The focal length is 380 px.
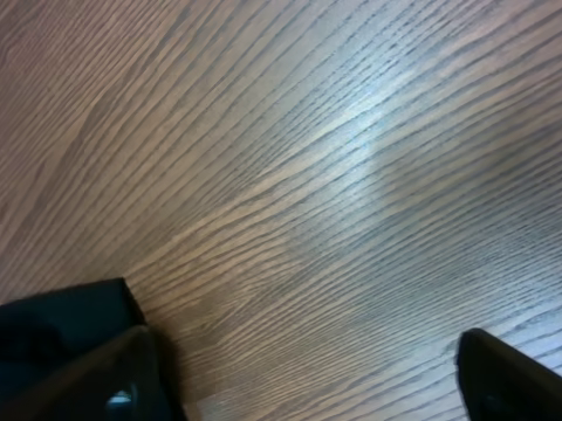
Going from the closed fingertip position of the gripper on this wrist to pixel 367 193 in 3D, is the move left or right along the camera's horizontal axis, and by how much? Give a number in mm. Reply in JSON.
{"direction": "right", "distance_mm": 50}

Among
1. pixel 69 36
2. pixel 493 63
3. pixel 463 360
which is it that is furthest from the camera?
pixel 69 36

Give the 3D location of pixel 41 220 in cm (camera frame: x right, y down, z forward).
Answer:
(-21.9, 0.9, 36.1)

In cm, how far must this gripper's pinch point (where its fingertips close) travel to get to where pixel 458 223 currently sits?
16.9

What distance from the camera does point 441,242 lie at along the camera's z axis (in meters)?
0.233

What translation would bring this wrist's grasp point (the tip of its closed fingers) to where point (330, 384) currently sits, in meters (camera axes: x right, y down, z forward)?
(0.033, 0.100, 0.197)

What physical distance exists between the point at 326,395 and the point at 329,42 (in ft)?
0.843

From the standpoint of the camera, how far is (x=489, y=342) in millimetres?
79

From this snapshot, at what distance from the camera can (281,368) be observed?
1.001 ft

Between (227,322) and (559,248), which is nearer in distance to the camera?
(559,248)

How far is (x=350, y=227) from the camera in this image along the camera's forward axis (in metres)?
0.253

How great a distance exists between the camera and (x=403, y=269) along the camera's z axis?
24.7 centimetres

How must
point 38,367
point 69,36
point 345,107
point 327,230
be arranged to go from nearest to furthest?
point 345,107
point 327,230
point 69,36
point 38,367

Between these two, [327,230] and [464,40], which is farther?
[327,230]

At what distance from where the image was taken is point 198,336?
0.328 meters

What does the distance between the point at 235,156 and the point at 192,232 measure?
73 millimetres

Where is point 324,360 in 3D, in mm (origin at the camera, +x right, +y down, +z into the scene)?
(34, 115, 288)

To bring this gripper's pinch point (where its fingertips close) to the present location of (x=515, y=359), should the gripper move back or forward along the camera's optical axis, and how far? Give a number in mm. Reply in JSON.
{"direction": "back", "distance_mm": 24}

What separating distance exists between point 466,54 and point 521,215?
98 millimetres

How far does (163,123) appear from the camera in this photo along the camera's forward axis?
0.285 m

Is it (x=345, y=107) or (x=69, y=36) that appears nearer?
(x=345, y=107)

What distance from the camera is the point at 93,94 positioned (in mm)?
302

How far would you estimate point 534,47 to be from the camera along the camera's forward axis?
0.621 ft

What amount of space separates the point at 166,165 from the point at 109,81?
0.076m

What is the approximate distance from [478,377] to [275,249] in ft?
0.664

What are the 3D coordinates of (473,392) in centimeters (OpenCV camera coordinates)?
(4.4, 4.2, 8.4)

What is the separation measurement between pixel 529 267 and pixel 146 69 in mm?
287
